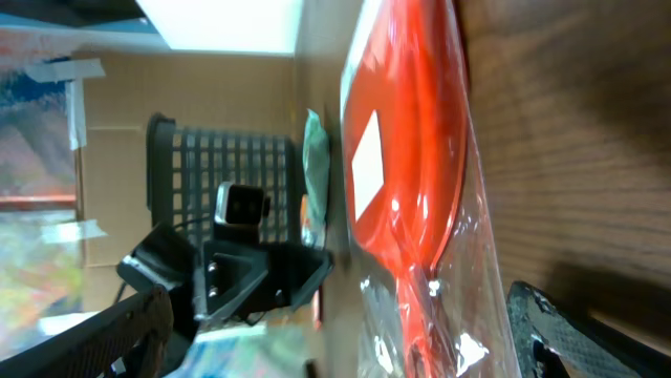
Question: how far in front of the tool tip is the red handle, along the approach
Round it. Write numbers in words.
Answer: four centimetres

Question: which way to nudge the arm for the scoop, left or right
Answer: right

Question: left or right for the red handle
Answer: right

